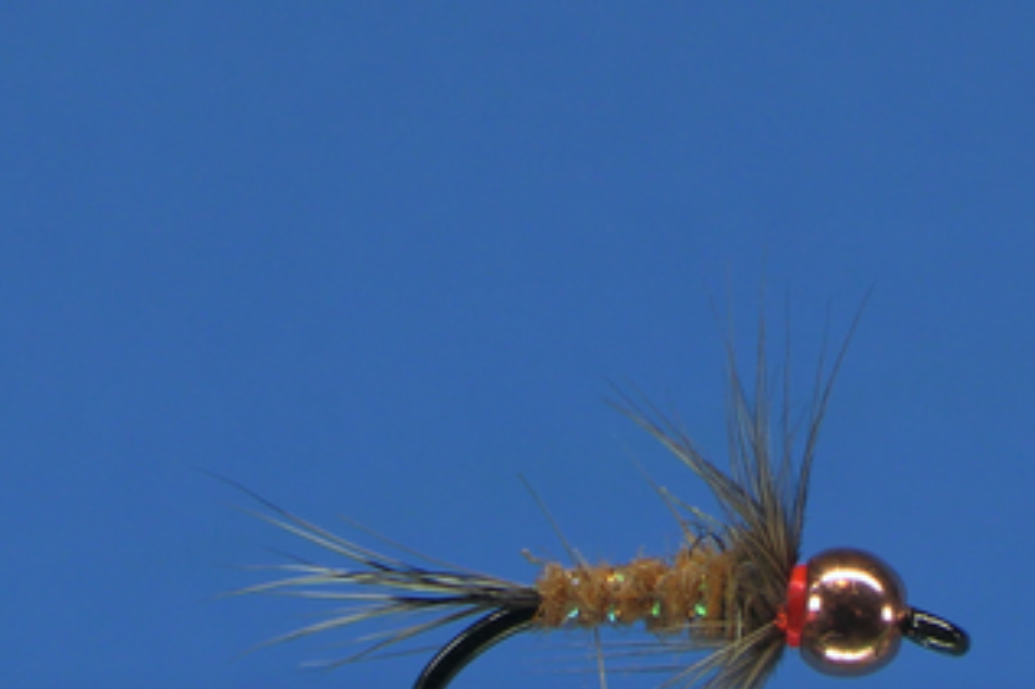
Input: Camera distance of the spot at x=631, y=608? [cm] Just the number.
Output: 4
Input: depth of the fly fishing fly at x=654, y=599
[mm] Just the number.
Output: 37
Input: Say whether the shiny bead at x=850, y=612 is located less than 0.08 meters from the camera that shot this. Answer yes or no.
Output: Yes
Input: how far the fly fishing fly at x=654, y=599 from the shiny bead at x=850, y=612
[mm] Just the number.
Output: 5
